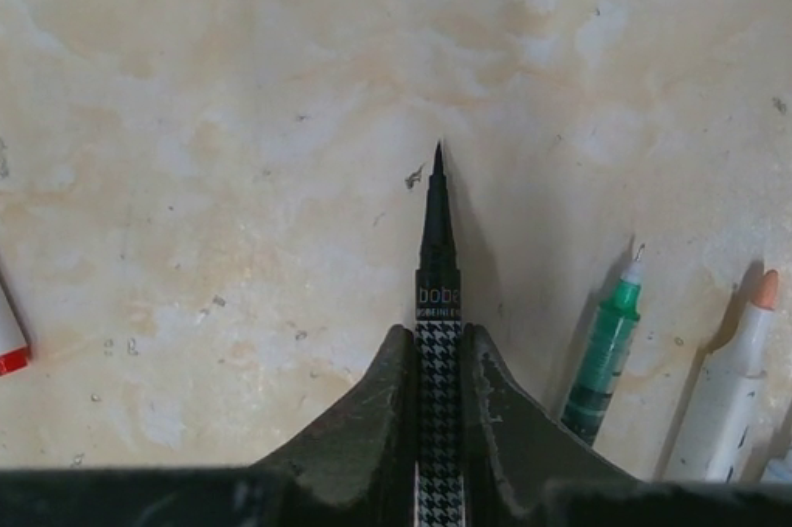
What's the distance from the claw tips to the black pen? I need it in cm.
1.2 centimeters.
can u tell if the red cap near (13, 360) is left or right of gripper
Left.
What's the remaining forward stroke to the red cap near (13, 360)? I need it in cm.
0.8 centimeters.
